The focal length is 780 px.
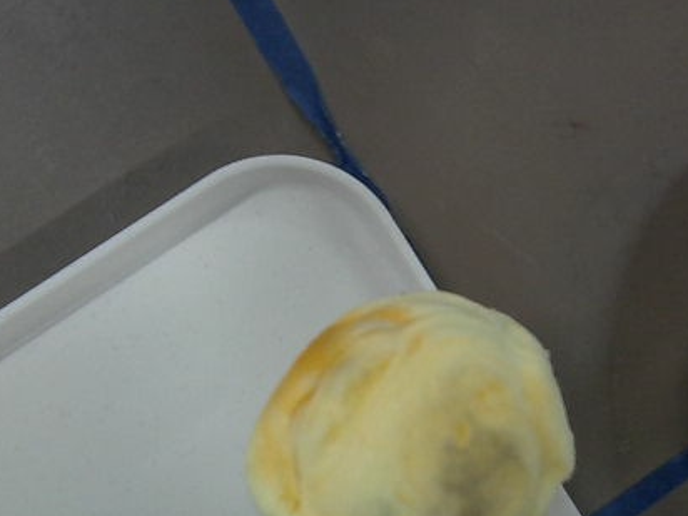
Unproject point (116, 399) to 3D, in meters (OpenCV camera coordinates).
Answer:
(-0.061, 0.038, 0.212)

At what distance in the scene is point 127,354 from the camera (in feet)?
0.695

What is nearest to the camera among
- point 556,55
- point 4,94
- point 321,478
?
point 321,478

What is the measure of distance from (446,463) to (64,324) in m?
0.115

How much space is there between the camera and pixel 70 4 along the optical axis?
0.208m

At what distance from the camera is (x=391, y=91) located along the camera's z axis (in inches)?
8.73

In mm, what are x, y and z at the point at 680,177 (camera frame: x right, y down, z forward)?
(104, -25, 237)

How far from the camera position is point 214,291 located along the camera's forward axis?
21.4cm

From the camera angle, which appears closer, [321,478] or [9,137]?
[321,478]

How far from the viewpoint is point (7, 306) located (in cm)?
20.5

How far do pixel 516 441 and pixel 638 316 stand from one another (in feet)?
0.349

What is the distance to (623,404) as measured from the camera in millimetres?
237

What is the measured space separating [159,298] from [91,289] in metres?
0.017

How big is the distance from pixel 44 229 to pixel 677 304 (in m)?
0.187

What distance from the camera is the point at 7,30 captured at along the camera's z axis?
8.10 inches

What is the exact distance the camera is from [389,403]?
0.494 feet

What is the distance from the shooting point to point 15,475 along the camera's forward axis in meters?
0.209

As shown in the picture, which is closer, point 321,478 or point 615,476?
point 321,478

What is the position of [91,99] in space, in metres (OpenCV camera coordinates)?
(-0.065, -0.041, 0.209)

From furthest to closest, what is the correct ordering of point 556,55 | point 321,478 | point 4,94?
point 556,55 > point 4,94 > point 321,478

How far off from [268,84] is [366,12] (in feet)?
0.112
